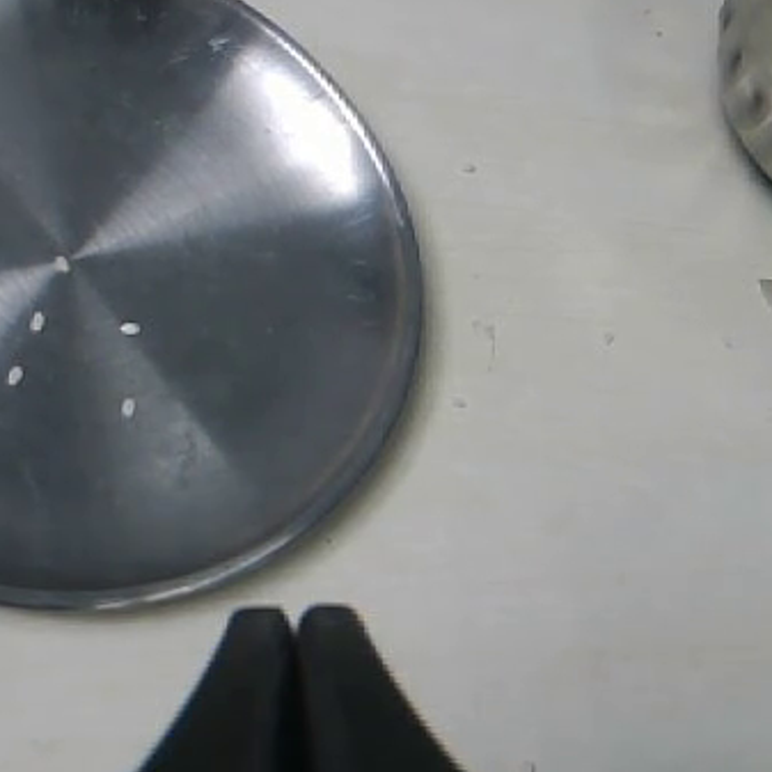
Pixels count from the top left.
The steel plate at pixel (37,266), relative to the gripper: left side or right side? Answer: That's left.
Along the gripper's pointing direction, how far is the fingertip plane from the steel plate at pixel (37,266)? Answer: 7.8 in more.
